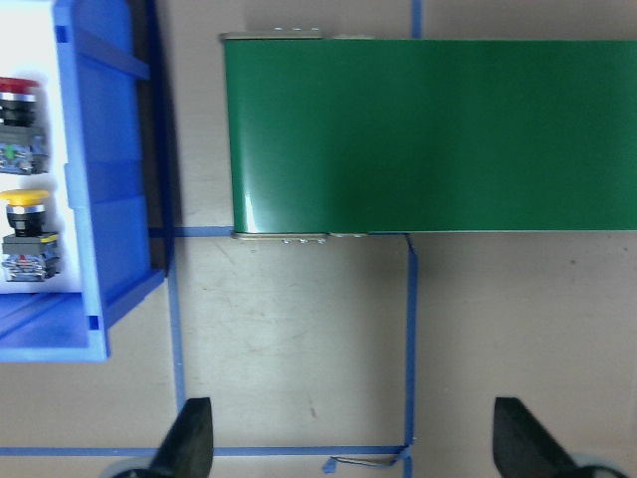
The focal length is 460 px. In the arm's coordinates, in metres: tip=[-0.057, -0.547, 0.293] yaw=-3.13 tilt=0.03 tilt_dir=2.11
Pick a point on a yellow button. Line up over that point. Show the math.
Yellow button: pixel (16, 196)
Spot straight below the gripper: (332, 258)
Gap right in the image: about -0.265 m
Gap up in the image: about 0.069 m
Image right, in the arm's axes = (cos(yaw), sin(yaw)) = (cos(-3.13), sin(-3.13)) = (-1.000, -0.012)
Image up, in the arm's axes = (-sin(yaw), cos(yaw)) = (0.012, -1.000)
Move = gap right * image right + gap up * image up = -0.265 * (-1.000, -0.012) + 0.069 * (0.012, -1.000) = (0.266, -0.066) m
New position = tip + move = (-0.057, -0.547) + (0.266, -0.066) = (0.209, -0.613) m
Length of the move = sqrt(0.266^2 + (-0.066)^2) = 0.274 m
Lined up already (within 0.02 m)? 0.274 >= 0.02, so no
